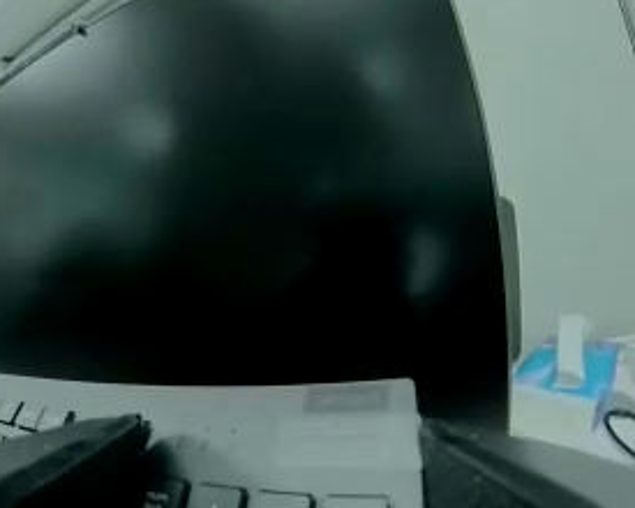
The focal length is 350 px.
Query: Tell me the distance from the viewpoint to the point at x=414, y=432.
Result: That's 8 centimetres.
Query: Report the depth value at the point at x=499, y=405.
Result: Somewhere near 17 centimetres.
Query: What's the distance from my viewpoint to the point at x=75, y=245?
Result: Roughly 20 centimetres from the viewpoint.
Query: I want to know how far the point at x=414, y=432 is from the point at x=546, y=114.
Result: ~80 centimetres
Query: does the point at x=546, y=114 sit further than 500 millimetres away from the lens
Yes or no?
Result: yes
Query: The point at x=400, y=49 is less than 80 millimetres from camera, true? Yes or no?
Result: no
